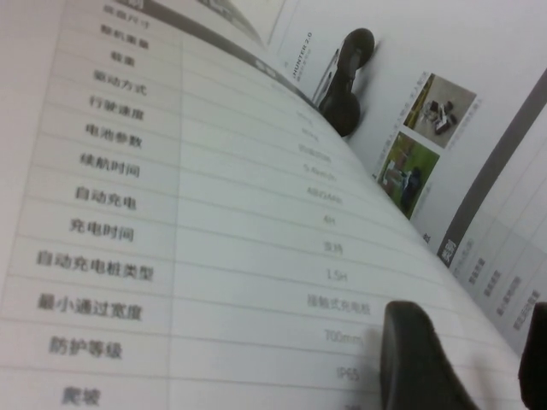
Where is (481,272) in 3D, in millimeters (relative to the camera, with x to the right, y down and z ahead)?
(93, 27, 230)

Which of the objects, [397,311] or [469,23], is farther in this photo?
[469,23]

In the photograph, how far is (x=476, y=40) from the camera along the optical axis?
24.3cm

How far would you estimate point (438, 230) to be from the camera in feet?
0.810

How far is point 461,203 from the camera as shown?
0.238 meters

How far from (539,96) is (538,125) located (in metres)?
0.012

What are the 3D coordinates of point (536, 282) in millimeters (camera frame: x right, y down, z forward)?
(107, 28, 209)

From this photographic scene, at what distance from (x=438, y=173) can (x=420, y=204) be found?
0.056 ft

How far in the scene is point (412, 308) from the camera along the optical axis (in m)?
0.105

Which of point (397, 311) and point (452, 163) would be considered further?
point (452, 163)

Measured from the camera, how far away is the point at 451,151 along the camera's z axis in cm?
24.4

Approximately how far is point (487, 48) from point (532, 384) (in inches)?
6.90

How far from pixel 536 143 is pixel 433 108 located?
0.056 metres

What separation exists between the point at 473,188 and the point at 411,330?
15.3 cm

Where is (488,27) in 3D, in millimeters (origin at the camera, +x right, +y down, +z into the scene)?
(100, -85, 239)

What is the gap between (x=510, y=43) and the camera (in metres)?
0.229

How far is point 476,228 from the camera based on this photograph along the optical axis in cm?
23.2

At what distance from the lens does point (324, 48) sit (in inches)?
12.88

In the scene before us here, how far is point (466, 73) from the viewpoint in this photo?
245 millimetres

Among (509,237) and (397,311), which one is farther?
(509,237)
